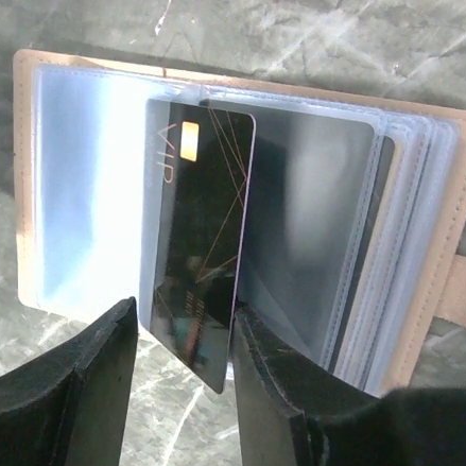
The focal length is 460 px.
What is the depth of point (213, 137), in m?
0.136
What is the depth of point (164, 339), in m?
0.168
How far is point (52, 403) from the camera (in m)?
0.070
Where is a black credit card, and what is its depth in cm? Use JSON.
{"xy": [203, 143], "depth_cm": 13.9}
